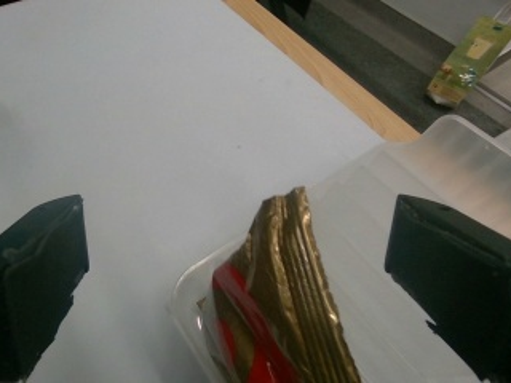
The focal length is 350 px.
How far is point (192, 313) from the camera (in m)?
0.253
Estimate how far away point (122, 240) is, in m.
0.281
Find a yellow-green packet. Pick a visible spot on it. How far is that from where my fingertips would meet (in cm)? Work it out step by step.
Where the fingertips would meet: at (234, 218), depth ≈ 11.2 cm
Yellow-green packet: at (470, 59), depth ≈ 113.8 cm
Forward = object depth − fingertip depth = 113.8 − 11.2 = 102.6 cm
Right of the fingertips ≈ 86.6 cm
Down from the fingertips ≈ -44.8 cm
Total distance = √(forward² + right² + down²) = √(102.6² + 86.6² + (-44.8)²) = 141.5 cm
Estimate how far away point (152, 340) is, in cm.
24.2
